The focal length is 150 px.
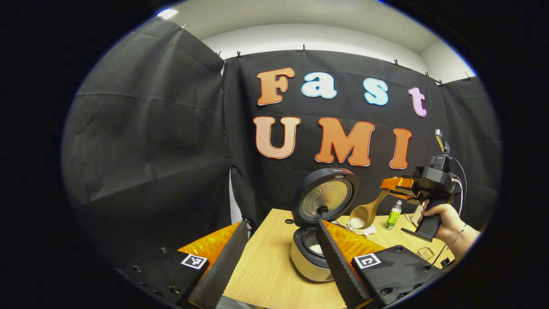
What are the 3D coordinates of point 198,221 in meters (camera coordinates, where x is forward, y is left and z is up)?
(0.712, 0.461, -0.448)

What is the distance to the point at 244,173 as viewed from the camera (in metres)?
1.088

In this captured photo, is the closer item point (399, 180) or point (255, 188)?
point (399, 180)

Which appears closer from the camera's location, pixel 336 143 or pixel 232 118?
pixel 336 143

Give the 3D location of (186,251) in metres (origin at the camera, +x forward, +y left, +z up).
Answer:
(0.072, 0.067, -0.081)

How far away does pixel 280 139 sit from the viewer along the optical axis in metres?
0.941

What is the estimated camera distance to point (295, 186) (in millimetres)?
950

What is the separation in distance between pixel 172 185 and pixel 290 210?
795mm

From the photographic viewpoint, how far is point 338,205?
45.8 centimetres

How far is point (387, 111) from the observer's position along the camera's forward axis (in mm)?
703

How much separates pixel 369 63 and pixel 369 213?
3.546 feet

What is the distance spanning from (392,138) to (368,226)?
0.703 m

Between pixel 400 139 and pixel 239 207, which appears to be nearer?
pixel 400 139

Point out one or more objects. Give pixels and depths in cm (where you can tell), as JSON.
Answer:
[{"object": "rice cooker", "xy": [307, 260], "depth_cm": 30.8}, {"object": "small wire rack", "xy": [425, 254]}, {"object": "wooden spoon", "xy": [363, 215], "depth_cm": 35.7}]

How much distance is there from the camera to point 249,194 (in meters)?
1.126

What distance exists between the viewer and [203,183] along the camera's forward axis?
790mm

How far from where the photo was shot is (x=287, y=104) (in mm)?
882

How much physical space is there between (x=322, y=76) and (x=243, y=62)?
61.3 cm
